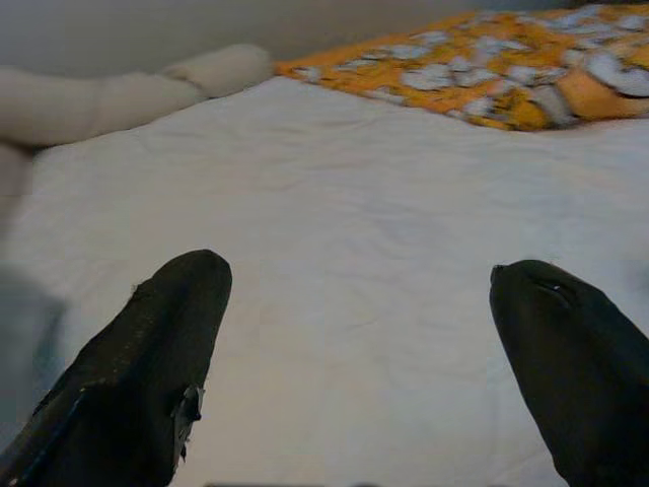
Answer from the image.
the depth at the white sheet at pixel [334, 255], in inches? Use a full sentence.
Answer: The white sheet at pixel [334, 255] sits 19.1 inches from the camera.
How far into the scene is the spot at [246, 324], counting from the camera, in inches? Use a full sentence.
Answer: Judging by eye, the spot at [246, 324] is 16.2 inches from the camera.
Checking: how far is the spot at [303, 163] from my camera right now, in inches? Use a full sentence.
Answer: The distance between the lens and the spot at [303, 163] is 27.9 inches.
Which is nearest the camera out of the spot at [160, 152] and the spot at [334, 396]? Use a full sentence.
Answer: Of the spot at [160, 152] and the spot at [334, 396], nearest the camera position is the spot at [334, 396].
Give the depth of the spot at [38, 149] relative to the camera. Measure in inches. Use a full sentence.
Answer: The estimated depth of the spot at [38, 149] from the camera is 39.3 inches.
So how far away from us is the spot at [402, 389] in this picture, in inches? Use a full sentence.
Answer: In this image, the depth of the spot at [402, 389] is roughly 13.0 inches.
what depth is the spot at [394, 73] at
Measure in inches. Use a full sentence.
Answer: The image puts the spot at [394, 73] at a depth of 39.6 inches.
